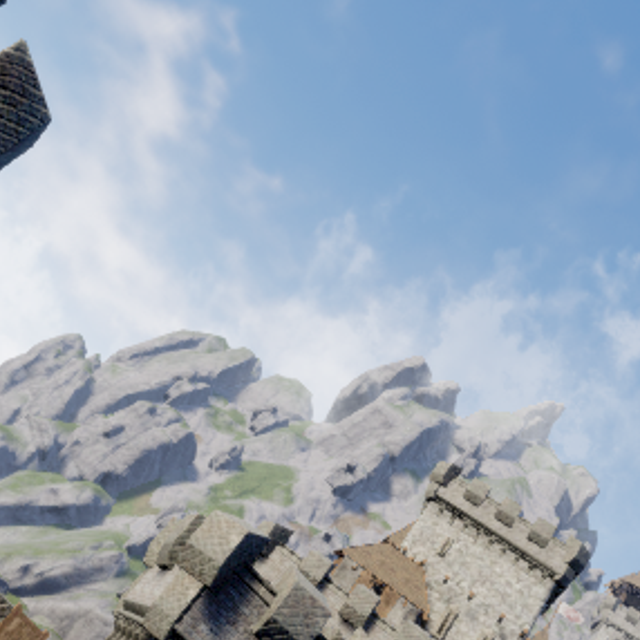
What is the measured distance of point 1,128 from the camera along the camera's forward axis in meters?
10.4

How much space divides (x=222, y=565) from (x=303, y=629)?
2.85m

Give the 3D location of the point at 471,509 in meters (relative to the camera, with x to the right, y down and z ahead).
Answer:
(10.77, 13.94, 54.34)

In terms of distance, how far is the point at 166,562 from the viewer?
2114 cm

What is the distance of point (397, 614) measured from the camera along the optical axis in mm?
47984

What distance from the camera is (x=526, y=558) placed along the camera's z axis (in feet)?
172

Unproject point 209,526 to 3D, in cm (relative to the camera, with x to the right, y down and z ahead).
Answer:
(-321, 581, 1992)

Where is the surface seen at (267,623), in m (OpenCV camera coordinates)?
(-1.52, 8.14, 19.22)

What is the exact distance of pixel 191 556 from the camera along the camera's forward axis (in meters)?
19.5

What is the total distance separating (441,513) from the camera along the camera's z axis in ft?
179

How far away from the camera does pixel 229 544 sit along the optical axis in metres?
19.4

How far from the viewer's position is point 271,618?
63.1ft

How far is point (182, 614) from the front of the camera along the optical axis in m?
18.7
